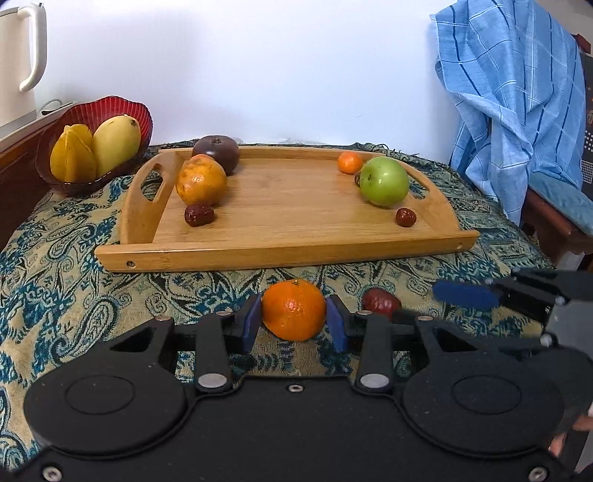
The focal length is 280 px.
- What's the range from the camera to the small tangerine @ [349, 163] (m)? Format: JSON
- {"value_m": 0.390}
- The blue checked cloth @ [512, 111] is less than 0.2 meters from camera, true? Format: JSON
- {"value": false}
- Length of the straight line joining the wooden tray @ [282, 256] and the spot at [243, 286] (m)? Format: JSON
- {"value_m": 0.039}
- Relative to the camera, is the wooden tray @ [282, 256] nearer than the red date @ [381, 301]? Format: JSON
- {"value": false}
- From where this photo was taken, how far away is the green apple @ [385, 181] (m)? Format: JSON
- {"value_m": 0.294}
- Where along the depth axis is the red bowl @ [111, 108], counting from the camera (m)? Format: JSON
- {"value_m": 0.390}
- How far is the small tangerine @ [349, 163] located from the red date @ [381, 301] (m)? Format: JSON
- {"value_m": 0.251}
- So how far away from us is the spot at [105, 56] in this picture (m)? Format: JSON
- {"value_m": 0.416}
